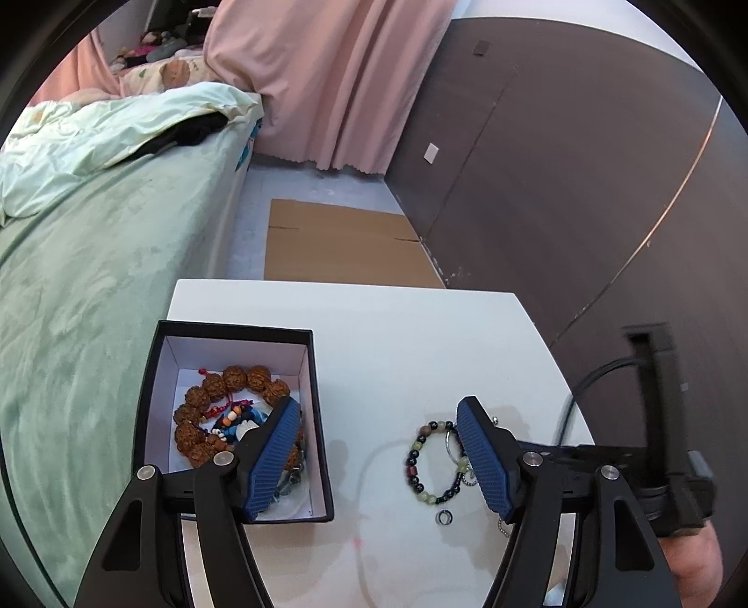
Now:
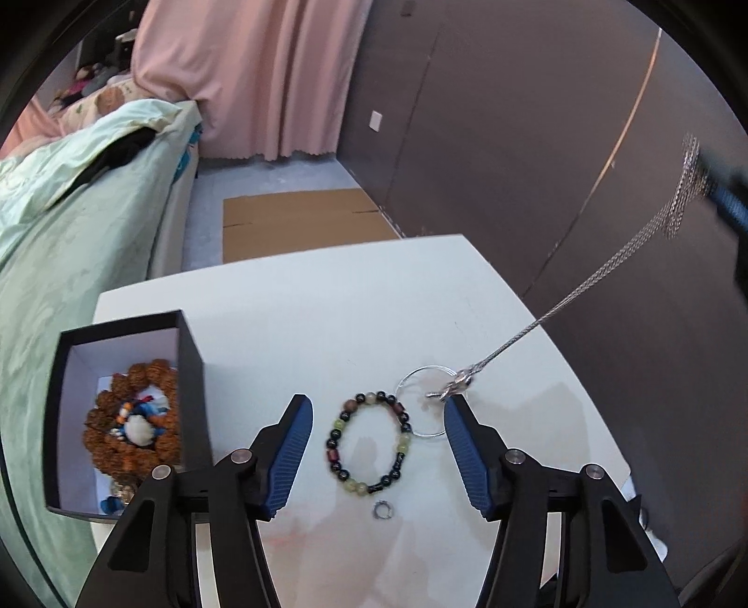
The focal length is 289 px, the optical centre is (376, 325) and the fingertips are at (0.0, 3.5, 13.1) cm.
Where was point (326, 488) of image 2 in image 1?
[404, 498]
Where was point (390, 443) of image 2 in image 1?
[454, 464]
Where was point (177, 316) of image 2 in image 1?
[309, 336]
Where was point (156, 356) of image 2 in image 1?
[258, 362]
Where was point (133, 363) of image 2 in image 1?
[229, 364]
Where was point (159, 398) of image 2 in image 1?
[257, 403]
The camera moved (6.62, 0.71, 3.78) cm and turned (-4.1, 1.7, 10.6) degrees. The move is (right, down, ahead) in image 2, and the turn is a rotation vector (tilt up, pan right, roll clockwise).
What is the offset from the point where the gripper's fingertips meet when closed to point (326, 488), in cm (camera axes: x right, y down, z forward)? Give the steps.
In image 1: (404, 498)
Lens distortion: too large to triangulate
Depth ~ 15.3 cm
Right of the camera ~ -3.0 cm
Down from the camera ~ 9.9 cm
Offset = (right, down, depth) - fingertips = (-3.0, 9.9, 15.3) - (0.0, 3.5, 13.1) = (-3.0, 6.4, 2.2) cm
Would the fingertips close on that exact spot? no
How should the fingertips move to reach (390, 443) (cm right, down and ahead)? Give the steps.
In image 1: (454, 464)
Lens distortion: too large to triangulate
Depth ~ 18.1 cm
Right of the camera ~ 0.9 cm
Down from the camera ~ 7.8 cm
Offset = (right, down, depth) - fingertips = (0.9, 7.8, 18.1) - (0.0, 3.5, 13.1) = (0.9, 4.3, 5.0) cm
Would the fingertips close on that exact spot? no
